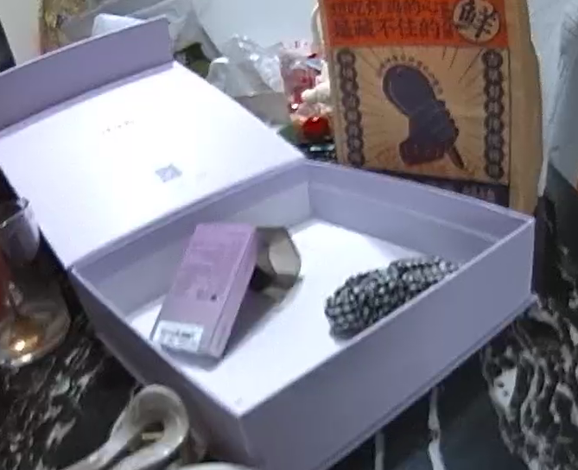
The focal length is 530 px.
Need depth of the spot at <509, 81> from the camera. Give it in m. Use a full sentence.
The spot at <509, 81> has a depth from the camera of 0.344 m.
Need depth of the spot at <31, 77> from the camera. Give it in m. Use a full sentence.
The spot at <31, 77> has a depth from the camera of 0.473 m.
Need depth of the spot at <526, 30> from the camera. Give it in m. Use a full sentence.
The spot at <526, 30> has a depth from the camera of 0.329 m.
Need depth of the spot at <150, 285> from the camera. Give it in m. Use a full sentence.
The spot at <150, 285> has a depth from the camera of 0.399 m.
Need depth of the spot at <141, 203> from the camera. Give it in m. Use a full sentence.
The spot at <141, 203> has a depth from the camera of 0.407 m.
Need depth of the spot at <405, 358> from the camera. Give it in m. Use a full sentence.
The spot at <405, 358> has a depth from the camera of 0.249 m.
